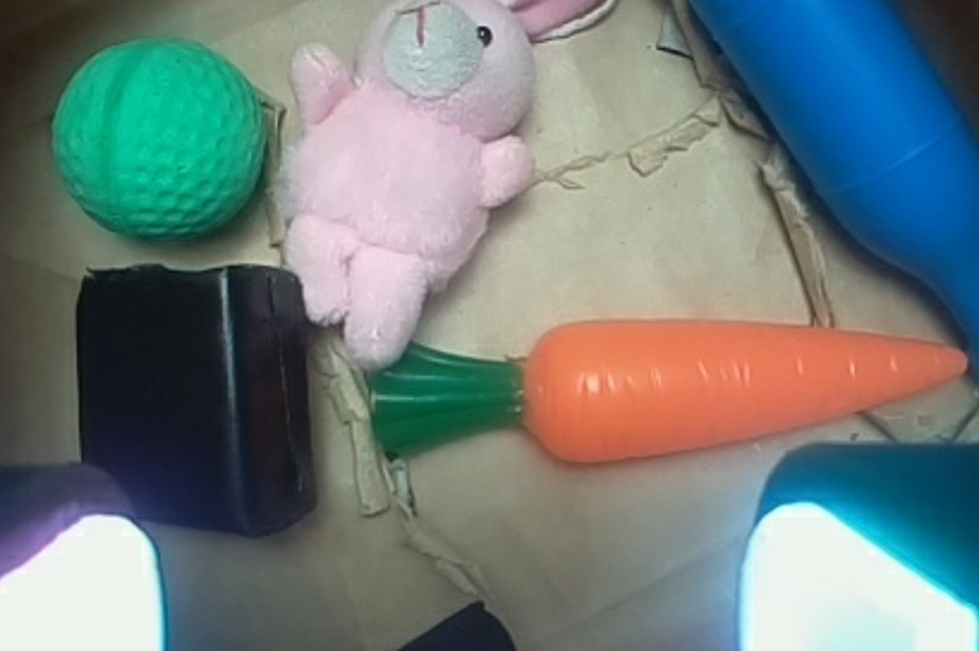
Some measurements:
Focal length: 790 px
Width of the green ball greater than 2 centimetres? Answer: yes
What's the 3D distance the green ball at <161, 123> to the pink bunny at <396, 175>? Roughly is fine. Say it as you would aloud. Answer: five centimetres
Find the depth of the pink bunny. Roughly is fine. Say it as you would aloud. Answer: fifteen centimetres
